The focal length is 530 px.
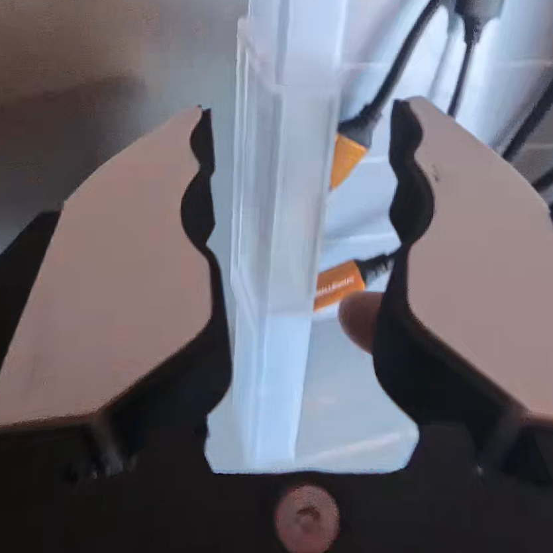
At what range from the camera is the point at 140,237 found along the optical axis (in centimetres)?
8.9

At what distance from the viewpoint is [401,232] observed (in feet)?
0.36

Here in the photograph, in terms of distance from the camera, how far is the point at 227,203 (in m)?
0.18

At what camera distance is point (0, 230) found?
0.17 metres

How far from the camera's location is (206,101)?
15.4 cm

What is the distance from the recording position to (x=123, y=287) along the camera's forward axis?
0.270 ft

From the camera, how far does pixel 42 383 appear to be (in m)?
0.07

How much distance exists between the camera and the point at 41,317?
0.08 m

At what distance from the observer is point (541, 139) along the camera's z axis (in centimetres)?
19.4
